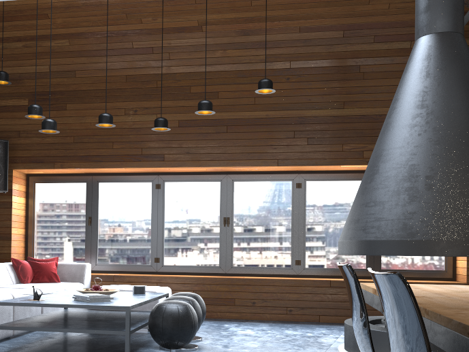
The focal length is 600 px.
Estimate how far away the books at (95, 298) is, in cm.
509.8
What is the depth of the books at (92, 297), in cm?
505.5
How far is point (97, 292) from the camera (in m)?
5.56
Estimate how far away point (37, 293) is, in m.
5.00
